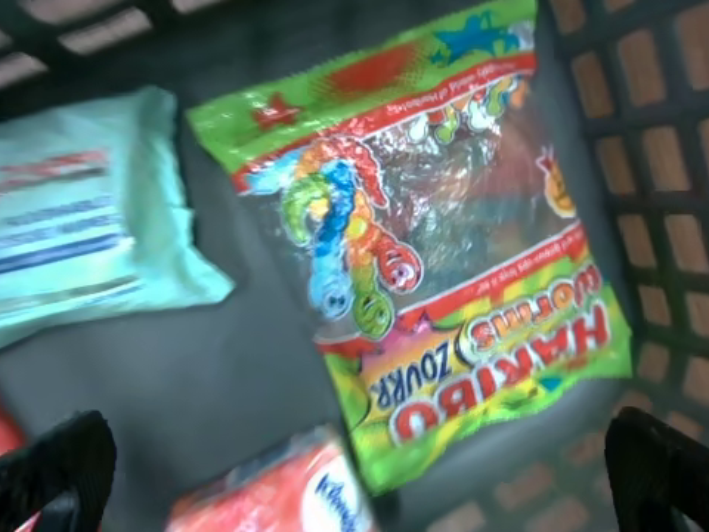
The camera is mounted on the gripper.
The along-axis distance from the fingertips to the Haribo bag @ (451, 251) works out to 9.8 cm.
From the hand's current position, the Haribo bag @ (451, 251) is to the right.
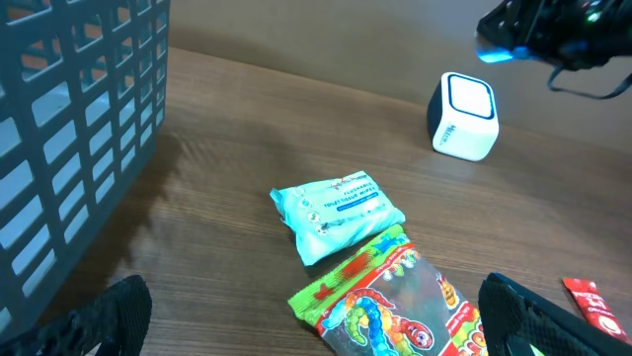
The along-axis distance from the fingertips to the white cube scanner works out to 38.6 cm.
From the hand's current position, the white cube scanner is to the right.
